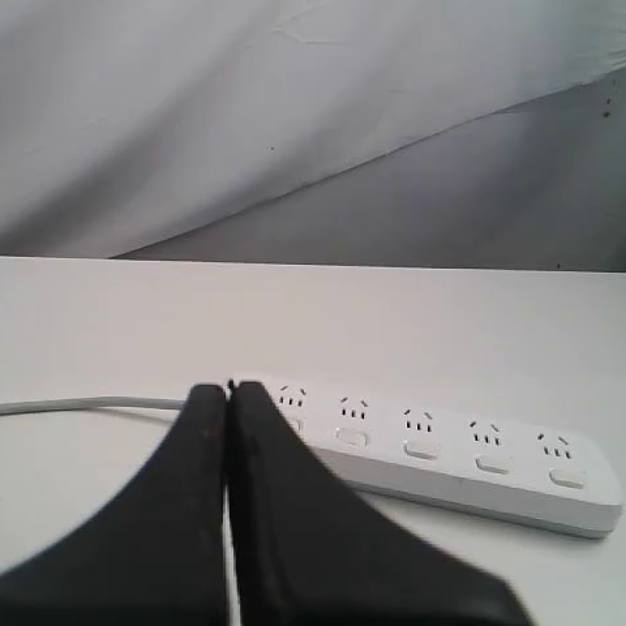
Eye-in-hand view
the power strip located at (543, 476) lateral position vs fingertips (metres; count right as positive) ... 0.187
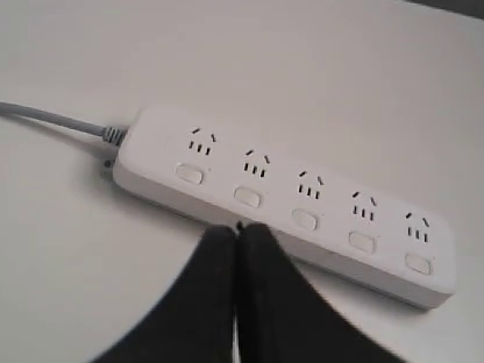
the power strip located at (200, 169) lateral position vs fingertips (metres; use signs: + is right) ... -0.021
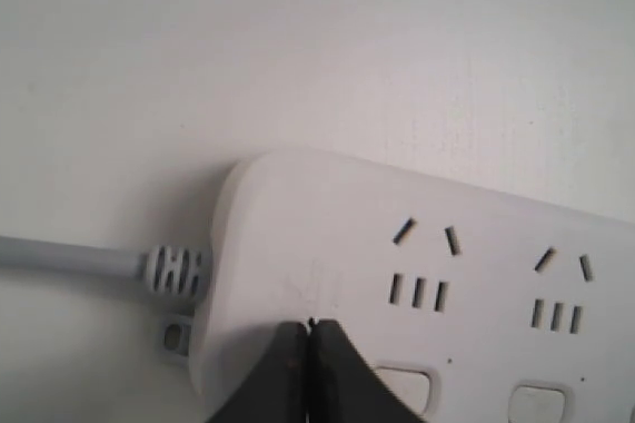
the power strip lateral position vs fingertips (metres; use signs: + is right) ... 0.050
